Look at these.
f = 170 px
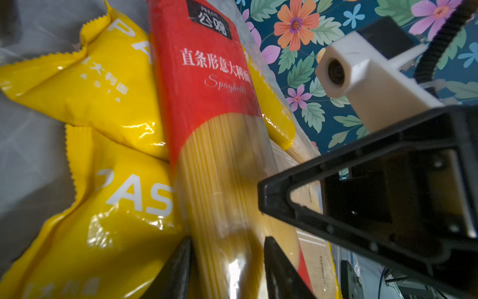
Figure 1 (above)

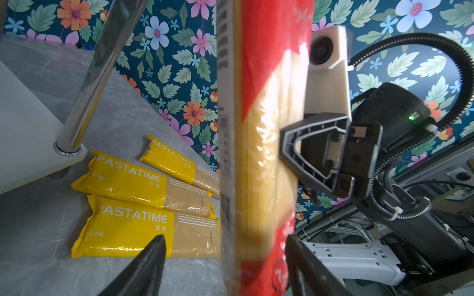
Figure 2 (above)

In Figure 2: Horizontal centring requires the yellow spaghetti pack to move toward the right.
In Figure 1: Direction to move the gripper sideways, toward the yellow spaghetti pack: left.
